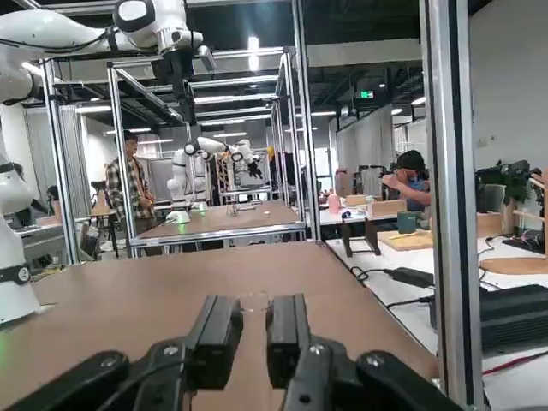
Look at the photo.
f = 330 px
Query: depth of the point at <355, 145>
Give it in meters.
Result: 6.72 metres
Query: how far away is the point at <253, 32> from the camera in this shot
Give it in meters.
Result: 4.74 metres
Query: So how far away from us is the point at <255, 246> in this picture? Give it in meters.
Result: 1.64 metres
Query: Can you tell if the point at <348, 336> is closer to the camera than the point at <476, 342>? Write 1 for yes and 0 for no.
Result: 0
Query: I want the one farther from the camera, the point at <247, 112> or the point at <151, 282>.
Result: the point at <247, 112>
